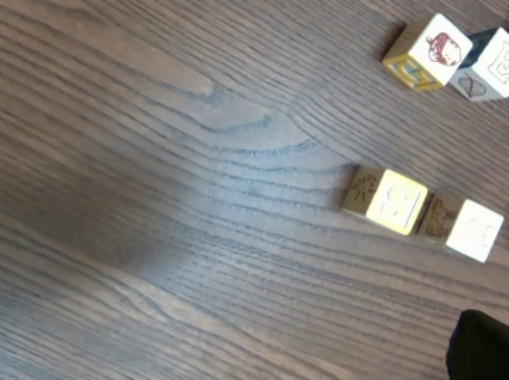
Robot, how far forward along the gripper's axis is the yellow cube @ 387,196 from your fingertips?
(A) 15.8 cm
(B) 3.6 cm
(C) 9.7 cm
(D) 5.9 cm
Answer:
A
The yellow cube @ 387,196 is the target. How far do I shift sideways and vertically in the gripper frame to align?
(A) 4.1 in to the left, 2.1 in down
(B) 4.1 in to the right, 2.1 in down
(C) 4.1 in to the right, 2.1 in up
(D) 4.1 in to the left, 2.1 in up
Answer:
B
